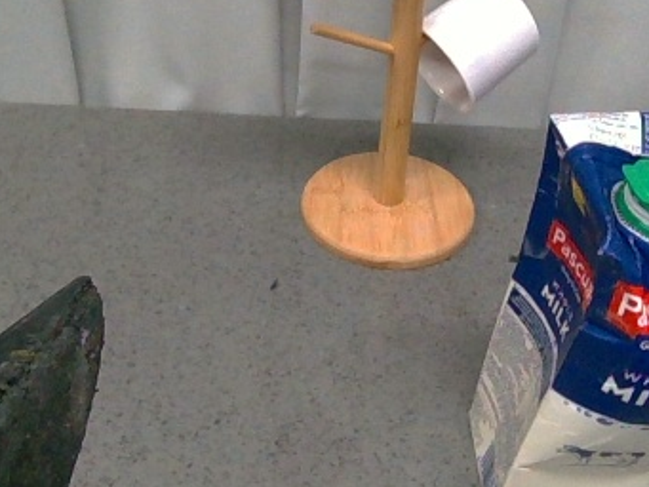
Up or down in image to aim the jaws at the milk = Down.
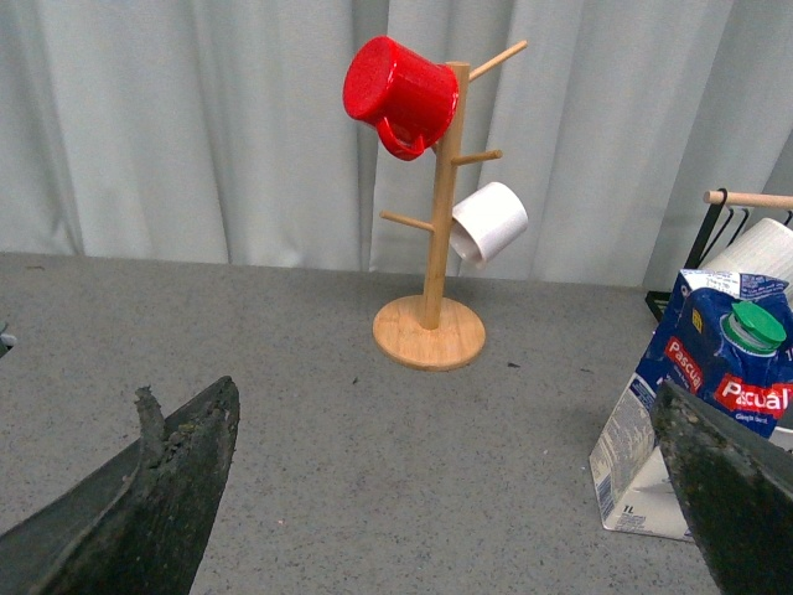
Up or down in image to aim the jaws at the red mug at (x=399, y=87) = Up.
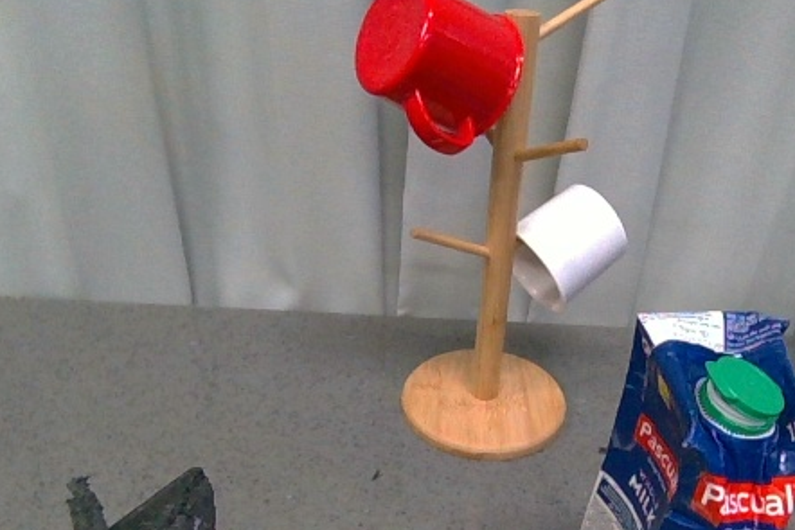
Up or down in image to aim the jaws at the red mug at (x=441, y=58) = Up.
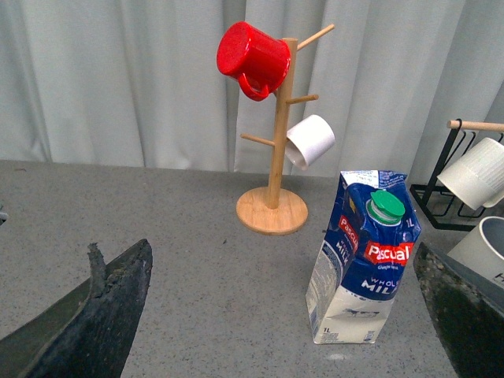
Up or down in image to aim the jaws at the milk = Down.
